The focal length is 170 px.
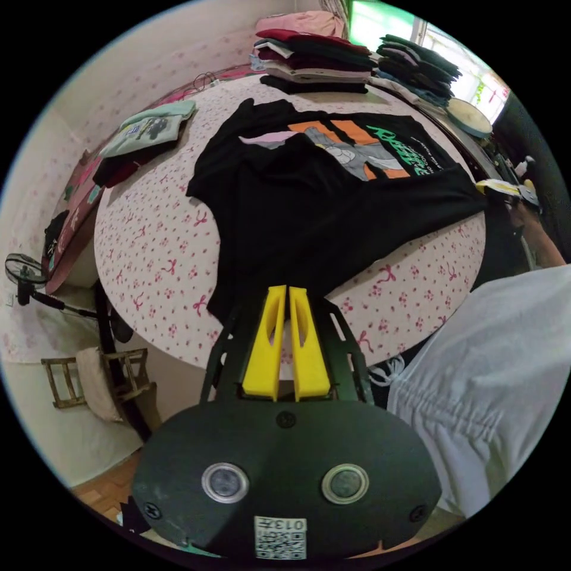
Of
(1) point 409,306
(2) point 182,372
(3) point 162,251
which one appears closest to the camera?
(1) point 409,306

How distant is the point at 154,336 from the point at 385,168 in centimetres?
53.7

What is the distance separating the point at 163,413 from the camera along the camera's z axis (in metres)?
0.97

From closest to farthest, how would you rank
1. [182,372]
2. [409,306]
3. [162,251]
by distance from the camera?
[409,306]
[162,251]
[182,372]

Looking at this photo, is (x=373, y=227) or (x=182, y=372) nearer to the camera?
(x=373, y=227)

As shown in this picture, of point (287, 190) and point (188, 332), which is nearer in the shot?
point (188, 332)

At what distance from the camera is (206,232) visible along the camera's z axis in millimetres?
246

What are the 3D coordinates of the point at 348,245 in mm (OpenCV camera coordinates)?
(87, -64, 228)

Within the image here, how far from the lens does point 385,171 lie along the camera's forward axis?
0.829 feet

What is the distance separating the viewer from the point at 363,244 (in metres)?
0.23

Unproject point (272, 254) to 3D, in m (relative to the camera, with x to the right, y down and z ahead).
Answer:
(-0.022, -0.050, 0.229)

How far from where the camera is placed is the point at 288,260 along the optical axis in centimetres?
22.8

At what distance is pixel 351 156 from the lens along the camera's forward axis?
0.26 metres

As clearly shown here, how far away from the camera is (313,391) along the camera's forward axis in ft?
0.20

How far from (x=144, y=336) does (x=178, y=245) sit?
0.17 metres

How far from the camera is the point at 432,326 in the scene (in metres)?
0.21

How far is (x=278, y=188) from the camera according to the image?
0.25m

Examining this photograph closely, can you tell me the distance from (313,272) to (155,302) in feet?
0.86

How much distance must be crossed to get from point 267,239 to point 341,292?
5.00 inches

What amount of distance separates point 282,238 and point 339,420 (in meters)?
0.22

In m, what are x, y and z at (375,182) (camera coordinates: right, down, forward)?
(0.160, -0.197, 0.246)

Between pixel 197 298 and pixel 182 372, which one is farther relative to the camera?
pixel 182 372

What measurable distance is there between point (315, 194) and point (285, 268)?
0.448 ft
